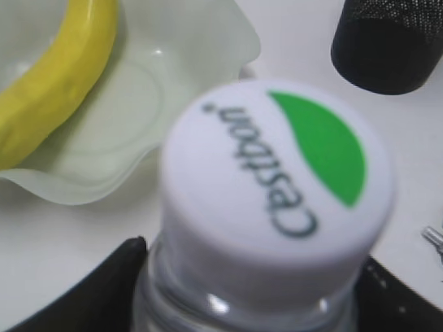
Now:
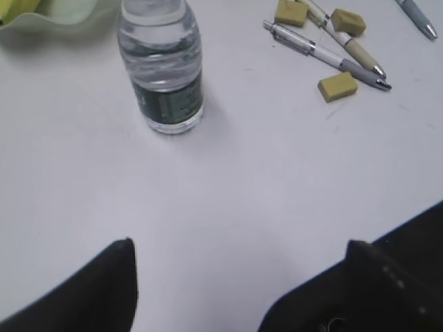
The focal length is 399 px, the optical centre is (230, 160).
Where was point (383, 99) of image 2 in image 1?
out of view
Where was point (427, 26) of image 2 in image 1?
out of view
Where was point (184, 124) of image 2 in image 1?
out of view
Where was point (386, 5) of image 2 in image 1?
out of view
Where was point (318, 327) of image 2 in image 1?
out of view
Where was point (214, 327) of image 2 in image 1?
out of view
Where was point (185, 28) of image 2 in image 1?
out of view
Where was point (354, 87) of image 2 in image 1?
out of view
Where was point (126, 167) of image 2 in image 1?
out of view
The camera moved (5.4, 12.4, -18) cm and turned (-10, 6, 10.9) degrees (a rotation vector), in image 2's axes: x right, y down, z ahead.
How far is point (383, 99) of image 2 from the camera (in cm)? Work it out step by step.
Match in image 1: out of view, so can't triangulate
Depth ≈ 39.9 cm
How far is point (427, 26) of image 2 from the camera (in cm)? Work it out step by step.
Match in image 1: out of view, so can't triangulate
Depth ≈ 43.0 cm
